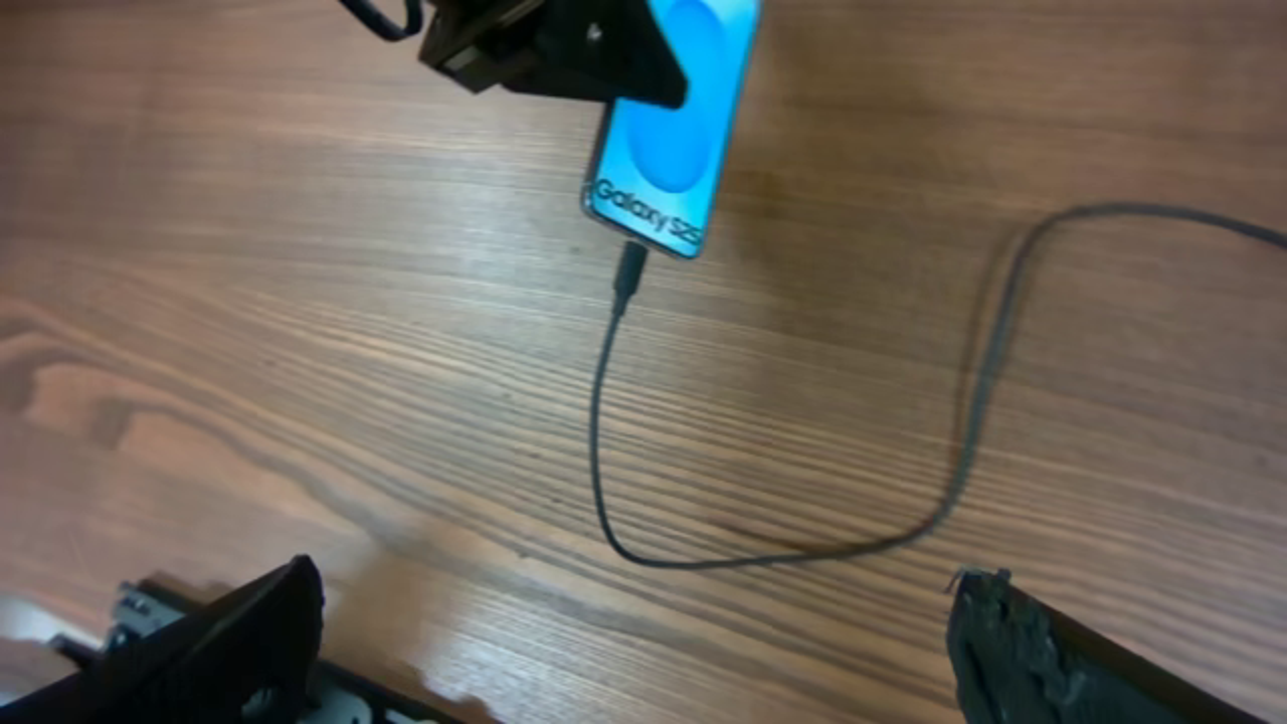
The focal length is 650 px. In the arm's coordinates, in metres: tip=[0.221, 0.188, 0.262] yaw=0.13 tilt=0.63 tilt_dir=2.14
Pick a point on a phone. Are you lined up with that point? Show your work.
Phone: at (658, 149)
Spot straight below the gripper: (787, 490)
Offset right in the image ≈ -0.048 m
Offset up in the image ≈ 0.158 m
Image right, in the arm's axes = (cos(yaw), sin(yaw)) = (cos(0.13), sin(0.13)) = (0.992, 0.130)
Image up, in the arm's axes = (-sin(yaw), cos(yaw)) = (-0.130, 0.992)
Move = offset right · image right + offset up · image up = -0.048 · (0.992, 0.130) + 0.158 · (-0.130, 0.992) = (-0.068, 0.150) m
New position = tip + move = (0.221, 0.188) + (-0.068, 0.150) = (0.153, 0.338) m
Length of the move = √((-0.068)² + 0.150²) = 0.165 m
Lined up (within 0.02 m)? 0.165 ≥ 0.02, so no
